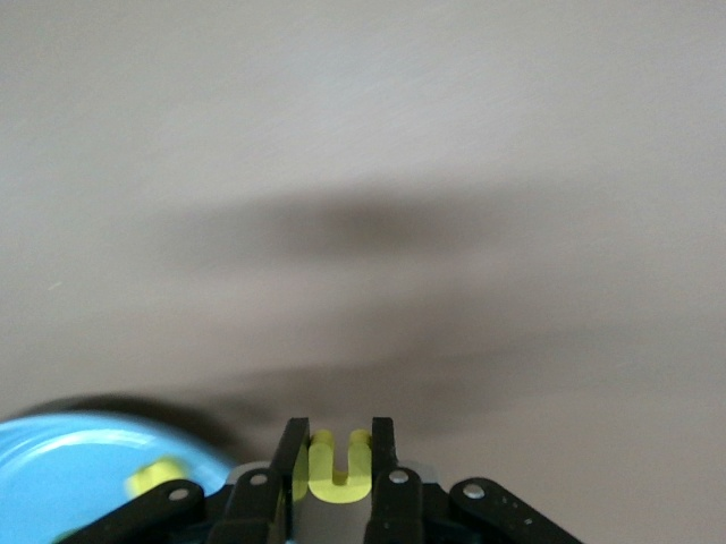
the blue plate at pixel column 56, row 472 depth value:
215 mm.
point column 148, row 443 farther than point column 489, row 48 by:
36 mm.
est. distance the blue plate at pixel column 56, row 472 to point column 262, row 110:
201 mm.
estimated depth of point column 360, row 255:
193 mm.
